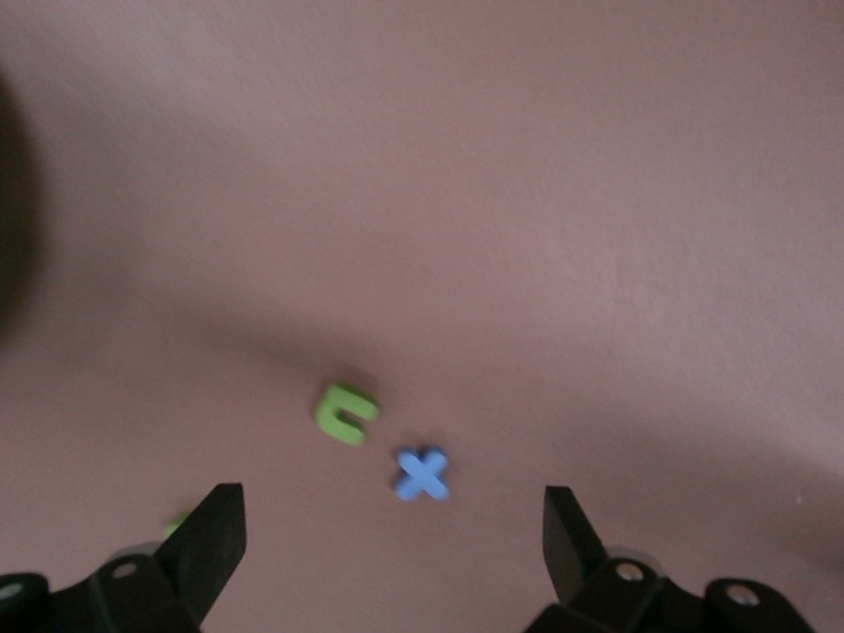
i need the depth for the blue cross near x=425, y=475
[metres] Digits only. 0.245
Compute the lateral displacement of the blue cross near x=425, y=475 from the center of the fingertips. [metres] Digits only. Use signs: + is right. +0.010
